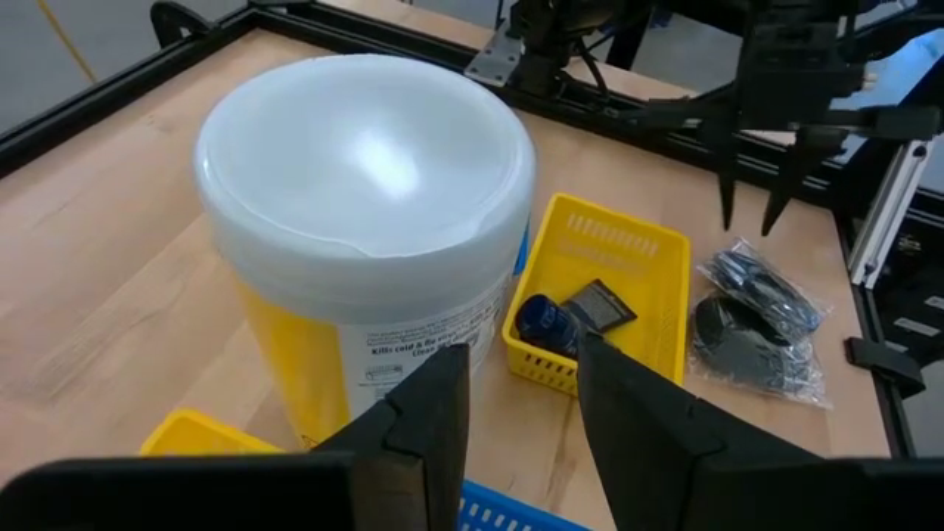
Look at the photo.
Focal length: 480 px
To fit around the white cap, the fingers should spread 9.3 centimetres.
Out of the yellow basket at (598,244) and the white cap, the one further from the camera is the yellow basket.
